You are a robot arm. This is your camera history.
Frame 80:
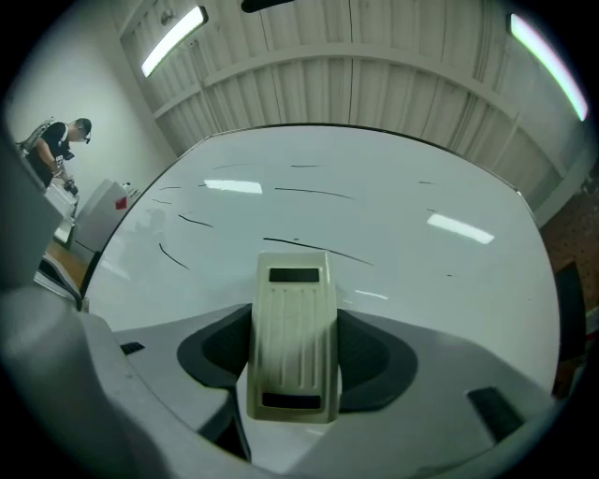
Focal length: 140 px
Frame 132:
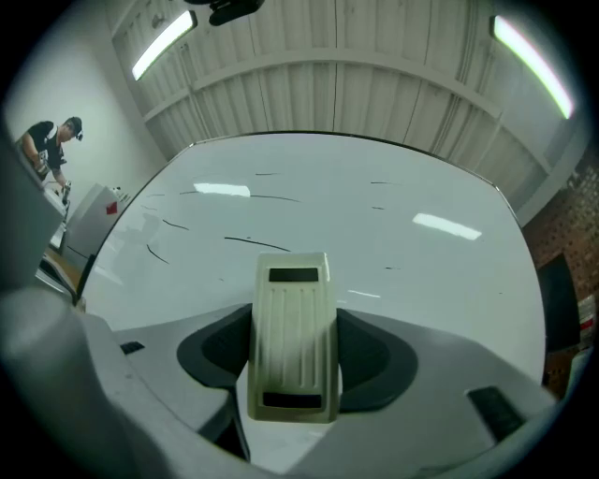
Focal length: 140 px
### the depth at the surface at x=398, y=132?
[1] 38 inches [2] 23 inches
1

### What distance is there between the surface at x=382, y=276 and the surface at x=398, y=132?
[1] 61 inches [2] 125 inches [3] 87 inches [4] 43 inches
1

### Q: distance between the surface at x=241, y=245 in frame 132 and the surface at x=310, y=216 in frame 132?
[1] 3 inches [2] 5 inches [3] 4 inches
3

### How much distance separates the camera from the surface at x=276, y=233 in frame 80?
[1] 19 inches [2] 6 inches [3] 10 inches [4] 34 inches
2

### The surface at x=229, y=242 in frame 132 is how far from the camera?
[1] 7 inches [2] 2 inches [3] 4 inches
1

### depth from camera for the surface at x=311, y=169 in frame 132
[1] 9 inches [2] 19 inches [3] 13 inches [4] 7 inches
1

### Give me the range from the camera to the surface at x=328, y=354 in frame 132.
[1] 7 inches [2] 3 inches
2

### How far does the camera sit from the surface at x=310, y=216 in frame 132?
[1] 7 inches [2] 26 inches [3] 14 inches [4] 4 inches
1

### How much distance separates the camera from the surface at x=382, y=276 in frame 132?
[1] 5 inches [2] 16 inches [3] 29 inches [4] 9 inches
1

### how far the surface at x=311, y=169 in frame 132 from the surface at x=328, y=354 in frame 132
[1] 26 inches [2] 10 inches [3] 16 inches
2

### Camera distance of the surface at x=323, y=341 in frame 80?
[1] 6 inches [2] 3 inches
2

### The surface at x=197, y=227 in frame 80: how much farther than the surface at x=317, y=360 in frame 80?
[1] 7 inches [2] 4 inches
2

